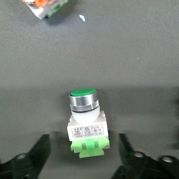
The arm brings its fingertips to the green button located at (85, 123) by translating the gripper 3 mm right, 35 mm up and 28 mm back.
